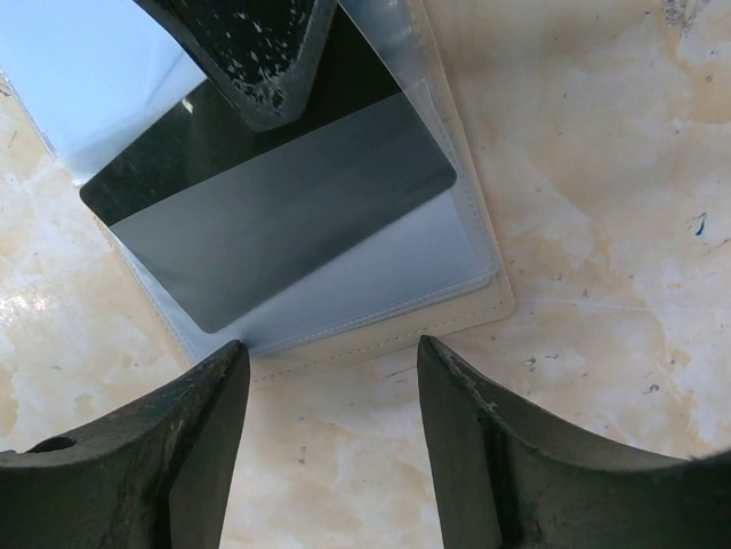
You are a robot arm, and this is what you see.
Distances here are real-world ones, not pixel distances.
- How far apart, point to point, are the point at 707,160 and the point at 152,450?
- 15.0 centimetres or so.
- What's the camera depth reading for the point at 90,340?
- That's 15.4 centimetres.
- is the camera less than 8 centimetres away from the point at 324,343
- No
- How far is the point at 554,378 from where the picture was taken?
- Its depth is about 16.0 centimetres.
